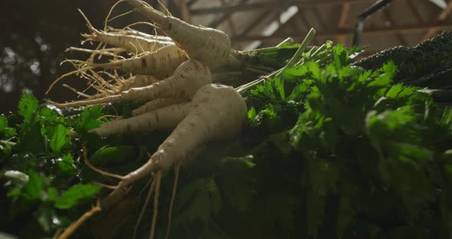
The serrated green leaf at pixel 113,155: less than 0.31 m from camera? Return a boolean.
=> false
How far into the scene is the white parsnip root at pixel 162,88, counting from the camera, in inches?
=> 20.3
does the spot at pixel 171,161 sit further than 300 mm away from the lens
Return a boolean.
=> true
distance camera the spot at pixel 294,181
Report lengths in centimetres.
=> 40.3
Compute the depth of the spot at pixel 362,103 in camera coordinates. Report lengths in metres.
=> 0.369
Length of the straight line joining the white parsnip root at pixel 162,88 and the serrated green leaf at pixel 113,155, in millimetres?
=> 113
